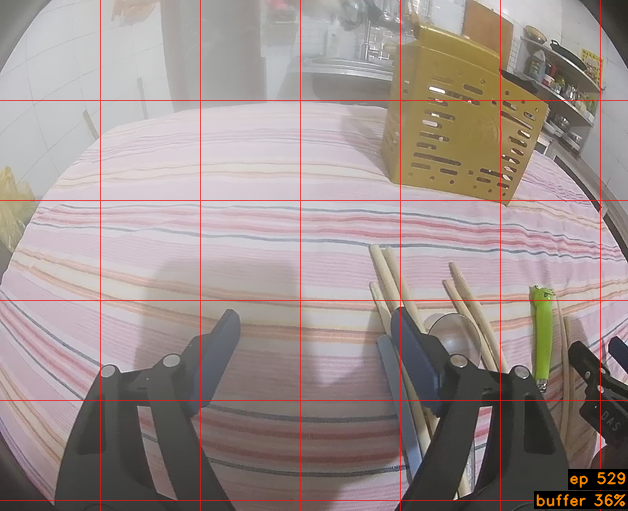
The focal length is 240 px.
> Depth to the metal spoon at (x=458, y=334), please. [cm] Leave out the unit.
11.0
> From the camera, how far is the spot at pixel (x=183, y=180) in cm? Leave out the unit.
19.5
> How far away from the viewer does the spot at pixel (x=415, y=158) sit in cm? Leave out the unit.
18.8
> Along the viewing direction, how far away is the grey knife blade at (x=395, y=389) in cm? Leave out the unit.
9.7
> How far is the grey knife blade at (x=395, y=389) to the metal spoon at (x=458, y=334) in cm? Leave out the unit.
4.6
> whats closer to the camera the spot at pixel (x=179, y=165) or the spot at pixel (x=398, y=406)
spot at pixel (x=398, y=406)
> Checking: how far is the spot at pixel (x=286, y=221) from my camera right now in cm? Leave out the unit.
16.6
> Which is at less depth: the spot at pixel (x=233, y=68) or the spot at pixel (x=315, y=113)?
spot at pixel (x=315, y=113)
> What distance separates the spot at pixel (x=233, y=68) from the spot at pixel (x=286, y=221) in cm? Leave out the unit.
148.9
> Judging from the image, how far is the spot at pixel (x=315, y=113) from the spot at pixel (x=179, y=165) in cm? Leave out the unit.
19.7
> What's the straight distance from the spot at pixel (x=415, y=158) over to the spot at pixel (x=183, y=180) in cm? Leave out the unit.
21.0
